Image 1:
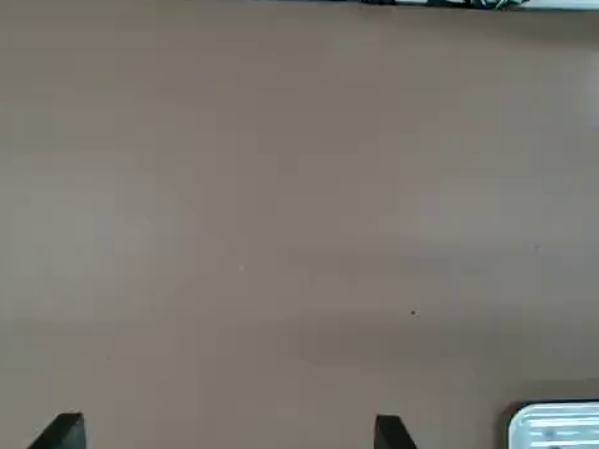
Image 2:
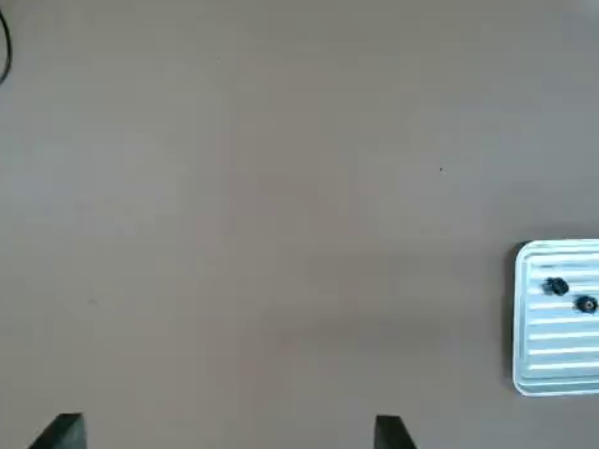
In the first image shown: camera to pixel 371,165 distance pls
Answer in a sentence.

From where the picture was taken, pixel 371,165 is about 495mm away.

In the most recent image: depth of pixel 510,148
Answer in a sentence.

As far as I can tell, pixel 510,148 is 638mm from the camera.

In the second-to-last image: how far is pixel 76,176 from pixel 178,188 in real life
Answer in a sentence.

Pixel 178,188 and pixel 76,176 are 99mm apart.

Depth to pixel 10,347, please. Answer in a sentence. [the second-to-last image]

The estimated depth of pixel 10,347 from the camera is 449mm.

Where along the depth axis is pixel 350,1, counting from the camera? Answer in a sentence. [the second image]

The depth at pixel 350,1 is 608mm.

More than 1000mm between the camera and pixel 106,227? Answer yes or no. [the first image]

no

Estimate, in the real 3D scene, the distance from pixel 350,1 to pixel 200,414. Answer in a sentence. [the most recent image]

The vector from pixel 350,1 to pixel 200,414 has a length of 530mm.

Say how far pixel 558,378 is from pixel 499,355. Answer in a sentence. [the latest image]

distance from pixel 558,378 to pixel 499,355 is roughly 86mm

